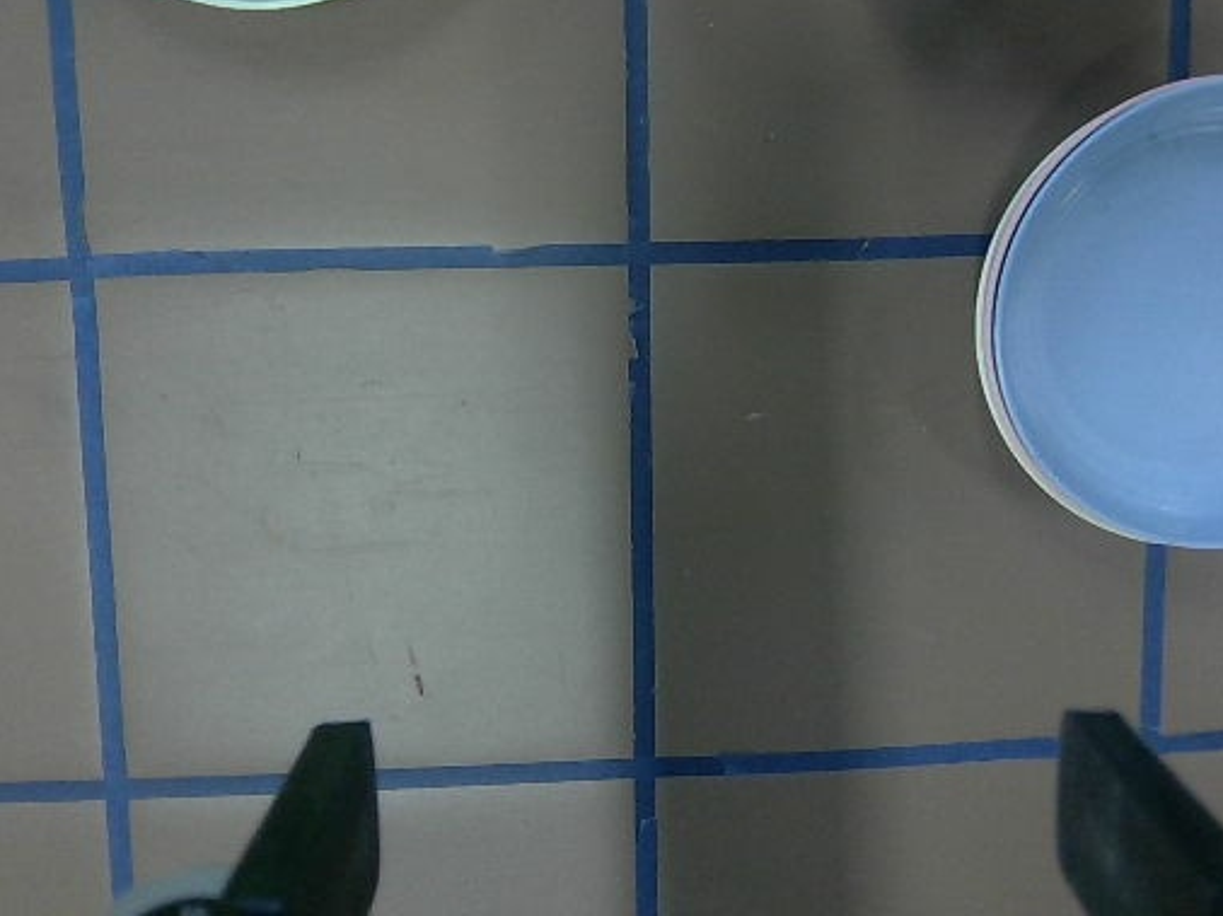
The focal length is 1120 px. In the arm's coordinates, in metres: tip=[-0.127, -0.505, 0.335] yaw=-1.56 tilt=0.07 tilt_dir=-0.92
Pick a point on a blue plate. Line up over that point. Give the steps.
Blue plate: at (1192, 310)
Going straight down, the gripper lands at: (612, 416)
Error right in the image ≈ 0.261 m
Error up in the image ≈ 0.043 m
Image right, in the arm's axes = (cos(yaw), sin(yaw)) = (cos(-1.56), sin(-1.56)) = (0.011, -1.000)
Image up, in the arm's axes = (-sin(yaw), cos(yaw)) = (1.000, 0.011)
Move = error right · image right + error up · image up = 0.261 · (0.011, -1.000) + 0.043 · (1.000, 0.011) = (0.046, -0.261) m
Goal = tip + move = (-0.127, -0.505) + (0.046, -0.261) = (-0.081, -0.766) m
Distance to move = √(0.046² + (-0.261)²) = 0.265 m
Lined up before moving (within 0.02 m)? 0.265 ≥ 0.02, so no
